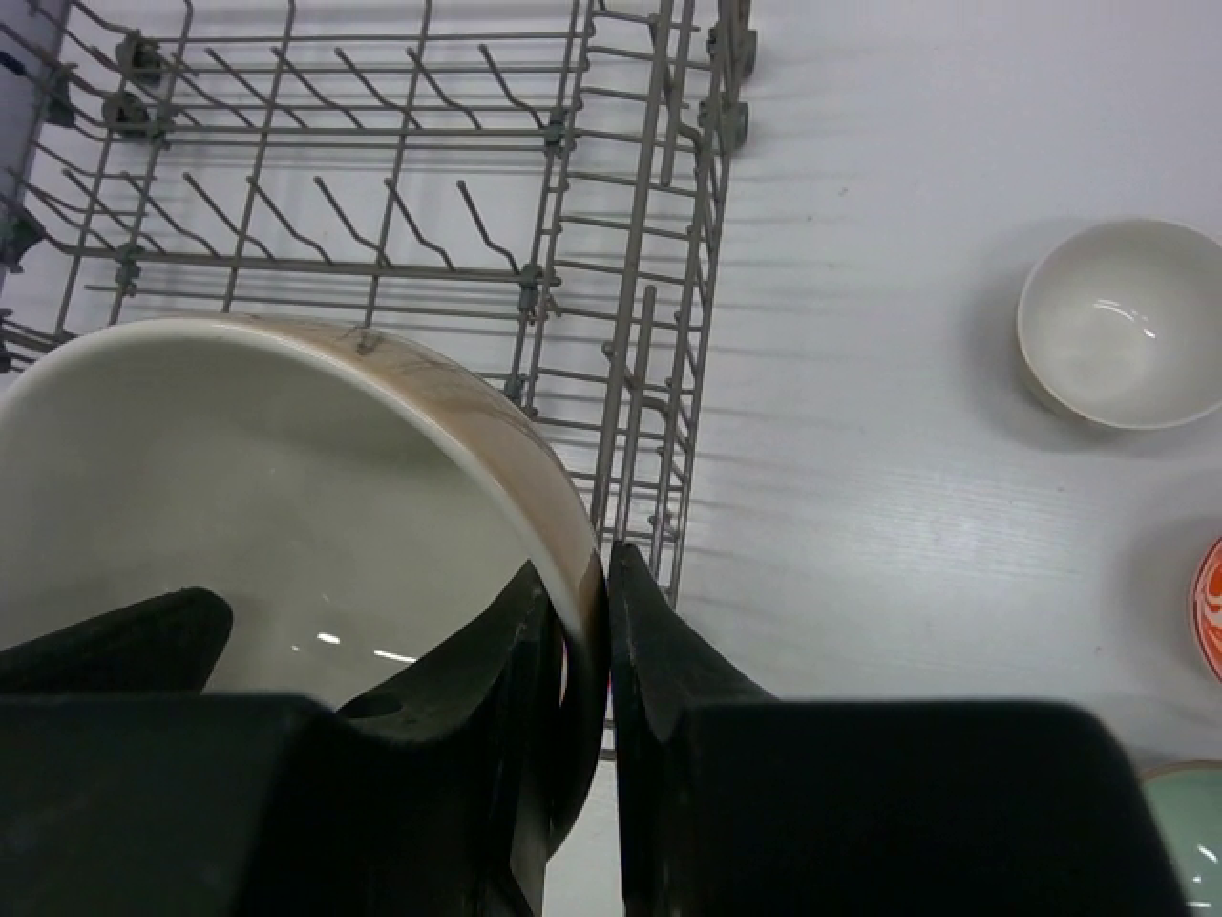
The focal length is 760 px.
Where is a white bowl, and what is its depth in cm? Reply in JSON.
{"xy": [1121, 306], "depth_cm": 42.2}
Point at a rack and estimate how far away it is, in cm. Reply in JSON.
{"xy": [499, 191], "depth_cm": 50.8}
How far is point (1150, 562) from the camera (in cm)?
41.5
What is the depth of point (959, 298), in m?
0.455
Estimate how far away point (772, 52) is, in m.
0.502
